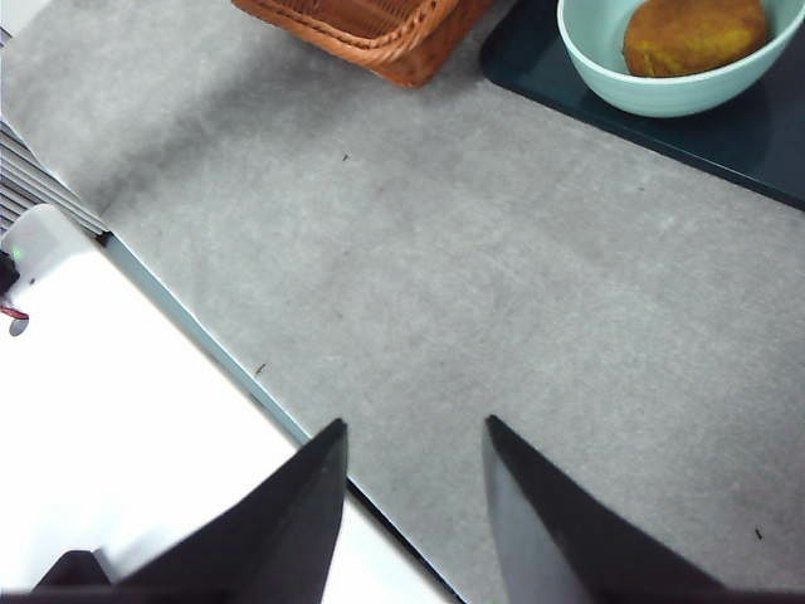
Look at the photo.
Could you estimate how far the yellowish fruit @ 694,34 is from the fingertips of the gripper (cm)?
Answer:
Estimated at 27.4 cm.
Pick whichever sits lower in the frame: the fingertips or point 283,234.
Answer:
The fingertips are lower in the frame.
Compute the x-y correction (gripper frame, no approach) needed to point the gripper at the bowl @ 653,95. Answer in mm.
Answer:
Aligning the claw with the bowl @ 653,95 in the end effector's frame takes 118 mm right and 65 mm up.
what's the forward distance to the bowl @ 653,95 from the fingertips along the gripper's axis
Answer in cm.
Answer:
Something like 19.5 cm.
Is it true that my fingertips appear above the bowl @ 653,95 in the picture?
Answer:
No.
